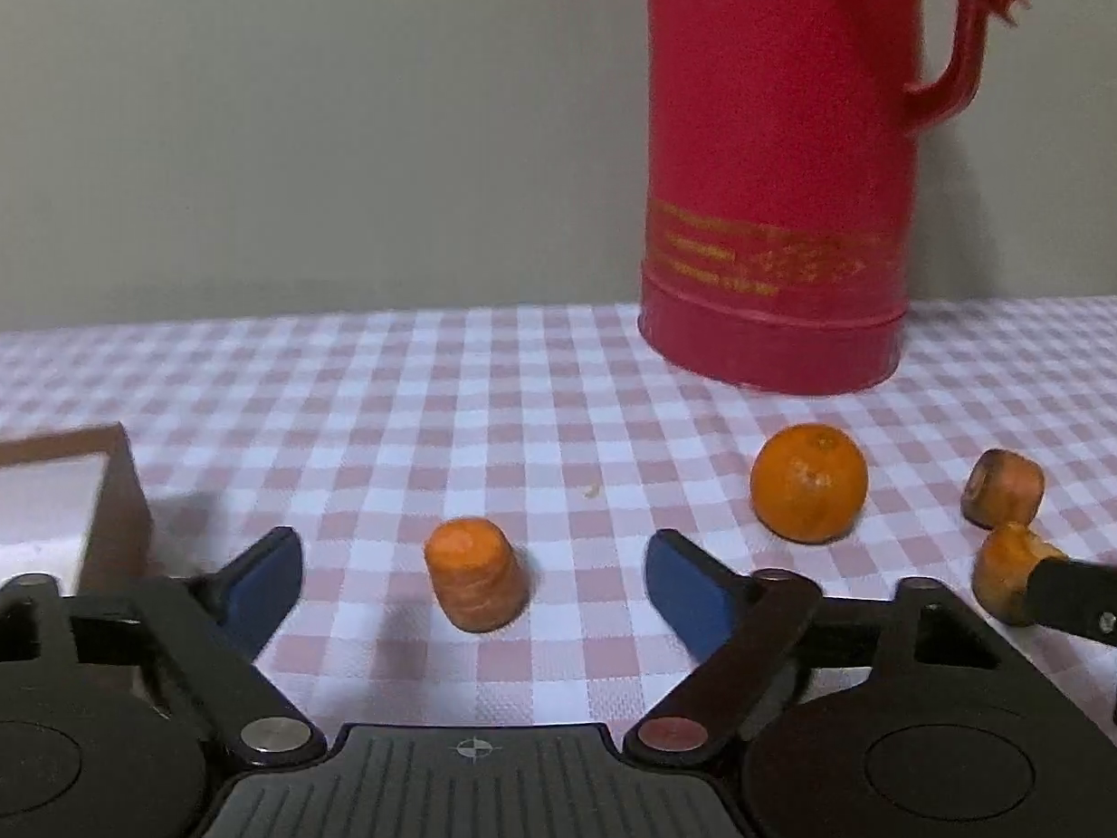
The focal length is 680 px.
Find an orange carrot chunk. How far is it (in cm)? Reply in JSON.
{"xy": [476, 586], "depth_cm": 18.3}
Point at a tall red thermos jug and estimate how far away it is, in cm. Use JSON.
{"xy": [784, 94], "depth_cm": 25.1}
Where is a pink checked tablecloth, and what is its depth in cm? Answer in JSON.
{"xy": [386, 384], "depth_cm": 33.4}
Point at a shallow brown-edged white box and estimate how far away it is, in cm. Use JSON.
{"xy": [109, 475], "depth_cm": 19.1}
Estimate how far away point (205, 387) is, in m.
0.34
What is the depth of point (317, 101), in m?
0.40
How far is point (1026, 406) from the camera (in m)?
0.27
